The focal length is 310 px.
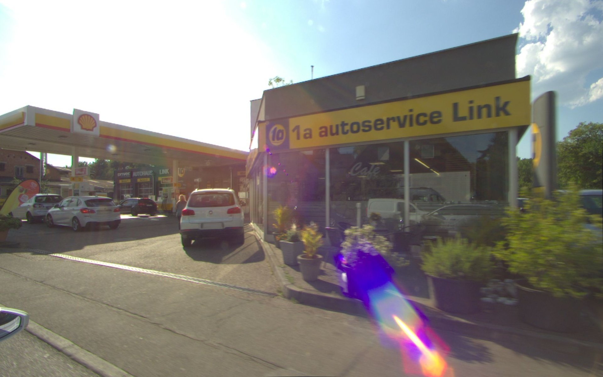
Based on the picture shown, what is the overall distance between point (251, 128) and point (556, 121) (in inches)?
628

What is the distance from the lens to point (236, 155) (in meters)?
26.1

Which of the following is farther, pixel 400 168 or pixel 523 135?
pixel 400 168

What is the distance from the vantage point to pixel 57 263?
6793 millimetres

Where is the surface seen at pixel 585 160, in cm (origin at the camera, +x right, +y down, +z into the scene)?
(2034, -234, 2212)

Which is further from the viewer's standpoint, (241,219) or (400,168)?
(400,168)

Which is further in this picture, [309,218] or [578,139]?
[578,139]

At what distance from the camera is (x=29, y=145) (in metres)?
20.5

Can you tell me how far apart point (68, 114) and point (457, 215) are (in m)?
18.0

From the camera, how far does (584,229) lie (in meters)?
2.92

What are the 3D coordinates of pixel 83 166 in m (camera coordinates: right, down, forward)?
(-13.55, -1.62, 19.12)

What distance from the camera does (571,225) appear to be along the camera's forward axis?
3.04 metres

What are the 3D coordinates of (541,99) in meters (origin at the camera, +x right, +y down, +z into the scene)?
(3.09, -1.17, 3.98)

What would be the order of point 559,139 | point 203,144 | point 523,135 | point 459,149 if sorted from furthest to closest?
point 203,144 → point 459,149 → point 523,135 → point 559,139

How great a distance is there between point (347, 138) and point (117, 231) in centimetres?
1119

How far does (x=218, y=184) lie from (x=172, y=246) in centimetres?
2199

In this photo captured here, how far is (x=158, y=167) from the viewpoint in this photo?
3562cm

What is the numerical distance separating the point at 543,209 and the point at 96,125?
19074 millimetres

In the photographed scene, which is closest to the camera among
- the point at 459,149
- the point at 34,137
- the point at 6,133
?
the point at 459,149

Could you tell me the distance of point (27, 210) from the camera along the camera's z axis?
16997mm

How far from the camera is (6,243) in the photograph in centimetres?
886

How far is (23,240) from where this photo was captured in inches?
414

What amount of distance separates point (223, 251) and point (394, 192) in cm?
1426
